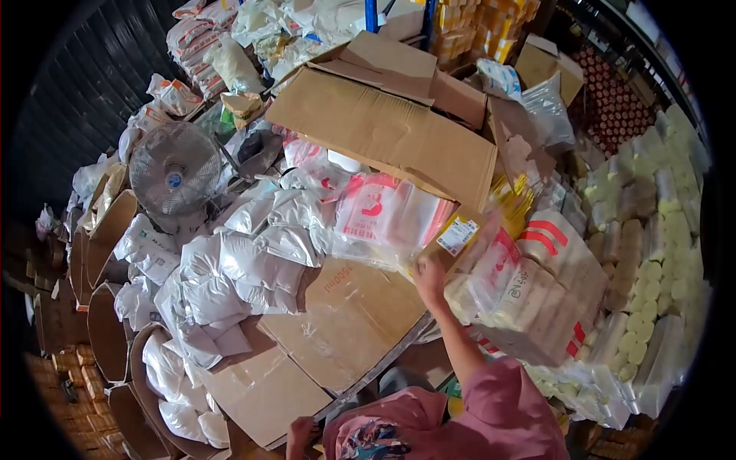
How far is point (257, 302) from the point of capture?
2.502 ft

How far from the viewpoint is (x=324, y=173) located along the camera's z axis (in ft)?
2.898

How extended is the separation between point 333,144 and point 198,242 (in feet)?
2.165

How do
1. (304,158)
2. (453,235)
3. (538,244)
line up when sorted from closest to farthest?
(453,235) < (538,244) < (304,158)

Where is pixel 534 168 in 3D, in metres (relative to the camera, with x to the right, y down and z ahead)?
(0.895, -0.294, 0.927)

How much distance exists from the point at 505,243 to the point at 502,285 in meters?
0.154

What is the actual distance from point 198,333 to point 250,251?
403 mm

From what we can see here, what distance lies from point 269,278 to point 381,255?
38.8 centimetres

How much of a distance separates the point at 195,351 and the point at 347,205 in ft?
2.636

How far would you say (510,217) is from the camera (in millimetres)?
850

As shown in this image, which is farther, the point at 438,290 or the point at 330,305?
the point at 330,305

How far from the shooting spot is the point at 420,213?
0.742 metres

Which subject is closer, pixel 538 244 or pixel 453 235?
pixel 453 235

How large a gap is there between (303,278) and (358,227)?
297mm

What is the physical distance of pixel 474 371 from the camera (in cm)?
34.0

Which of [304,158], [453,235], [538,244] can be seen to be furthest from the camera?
[304,158]

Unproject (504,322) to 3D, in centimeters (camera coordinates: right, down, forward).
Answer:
(51.8, 34.1, 67.2)

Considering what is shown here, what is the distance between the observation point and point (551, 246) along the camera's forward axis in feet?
2.302

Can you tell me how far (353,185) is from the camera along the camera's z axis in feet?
2.660

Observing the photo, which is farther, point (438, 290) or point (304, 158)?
point (304, 158)

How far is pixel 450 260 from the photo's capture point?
0.629 meters

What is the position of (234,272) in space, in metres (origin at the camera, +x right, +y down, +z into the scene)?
(-0.438, 0.163, 0.743)

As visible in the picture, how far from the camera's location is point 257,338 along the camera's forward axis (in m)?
0.776
